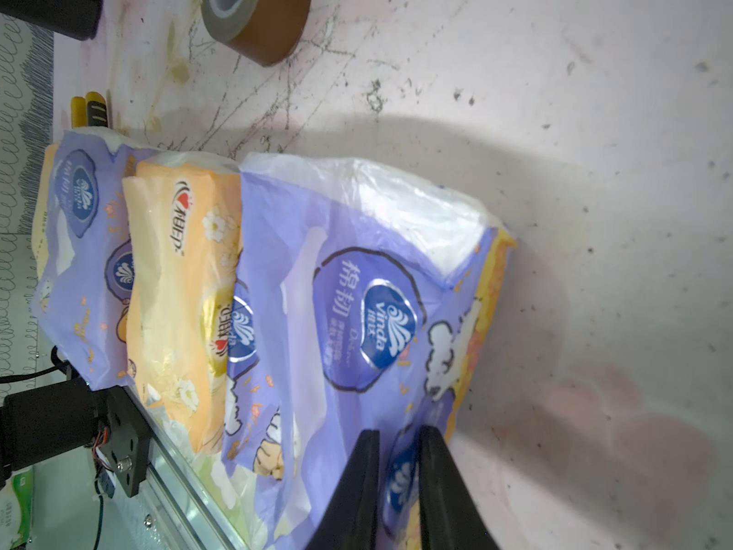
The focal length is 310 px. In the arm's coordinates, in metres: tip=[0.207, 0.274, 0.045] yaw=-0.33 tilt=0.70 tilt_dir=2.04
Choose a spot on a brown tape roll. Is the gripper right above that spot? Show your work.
Brown tape roll: at (259, 27)
Where the gripper would land: (441, 403)
Gap right in the picture ~ -0.083 m
Gap up in the picture ~ 0.158 m
Picture right, in the arm's axes = (cos(yaw), sin(yaw)) = (cos(-0.33), sin(-0.33)) = (0.946, -0.324)
Picture up, in the arm's axes = (-sin(yaw), cos(yaw)) = (0.324, 0.946)
Move = gap right * picture right + gap up * picture up = -0.083 * (0.946, -0.324) + 0.158 * (0.324, 0.946) = (-0.027, 0.176) m
Target = tip + move = (0.207, 0.274) + (-0.027, 0.176) = (0.180, 0.450) m
Length of the move = sqrt((-0.027)**2 + 0.176**2) = 0.178 m
Lined up (within 0.02 m)? 0.178 >= 0.02, so no
